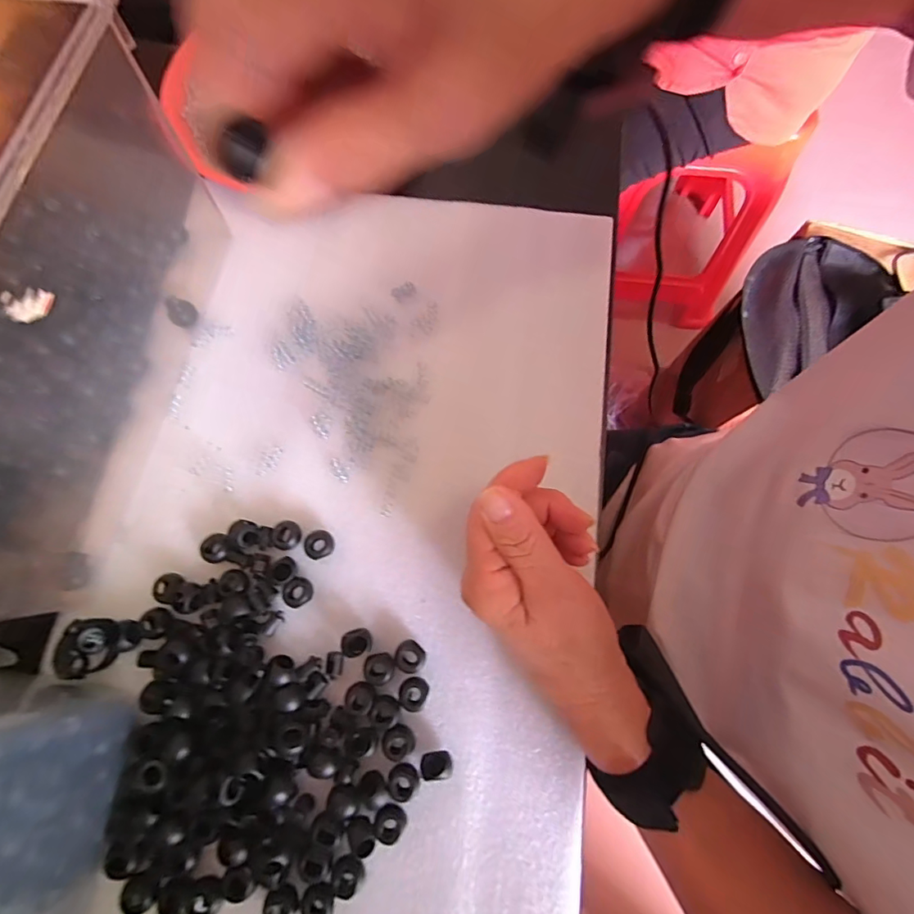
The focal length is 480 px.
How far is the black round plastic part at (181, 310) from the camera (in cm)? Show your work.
Edge pixels: (166, 312), (198, 312)
Physical size ≈ 2.2 cm
Size in the image = 198 − 166 = 32 px
Distance from the camera = focal length × physical size / size in the image = 480 × 2.2 / 32 = 33.0 cm
